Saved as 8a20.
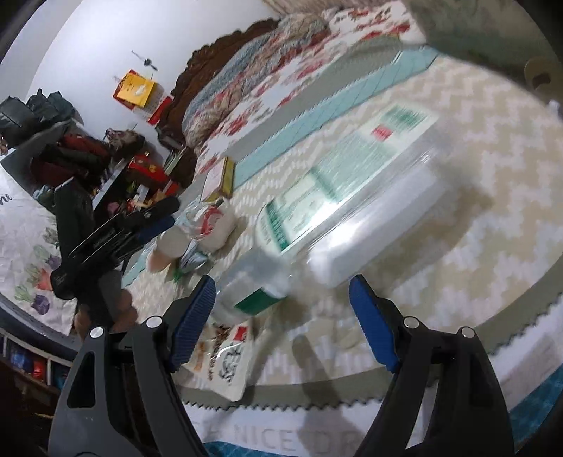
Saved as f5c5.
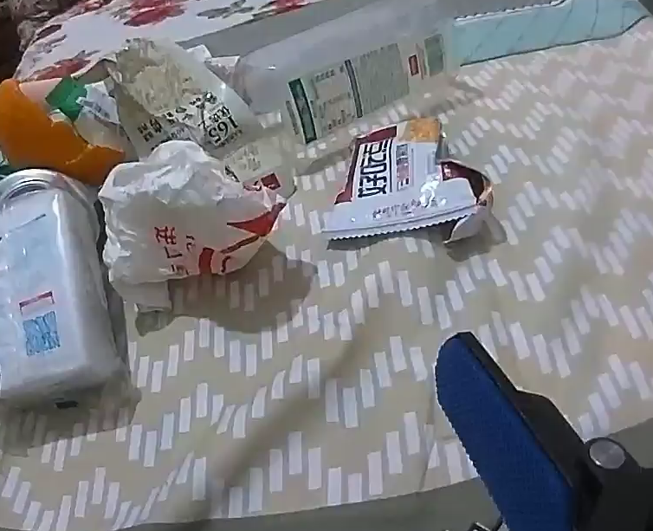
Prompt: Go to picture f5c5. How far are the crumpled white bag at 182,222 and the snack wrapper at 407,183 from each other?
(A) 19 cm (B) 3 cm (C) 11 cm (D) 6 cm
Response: C

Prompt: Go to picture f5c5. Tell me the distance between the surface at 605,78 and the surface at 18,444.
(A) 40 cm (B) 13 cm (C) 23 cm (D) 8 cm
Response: A

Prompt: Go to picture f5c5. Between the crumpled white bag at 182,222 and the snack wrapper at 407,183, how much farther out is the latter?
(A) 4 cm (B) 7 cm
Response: A

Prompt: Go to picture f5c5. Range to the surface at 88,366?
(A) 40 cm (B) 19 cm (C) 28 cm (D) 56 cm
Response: B

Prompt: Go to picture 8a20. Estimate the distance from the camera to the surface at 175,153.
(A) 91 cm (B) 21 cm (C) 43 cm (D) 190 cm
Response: D

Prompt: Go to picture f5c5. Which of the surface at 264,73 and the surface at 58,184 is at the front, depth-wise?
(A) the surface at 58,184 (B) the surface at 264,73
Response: A

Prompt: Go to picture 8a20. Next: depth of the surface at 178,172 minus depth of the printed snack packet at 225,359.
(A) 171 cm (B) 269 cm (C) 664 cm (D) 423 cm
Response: A

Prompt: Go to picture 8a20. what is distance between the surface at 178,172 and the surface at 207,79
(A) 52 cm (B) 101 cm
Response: B

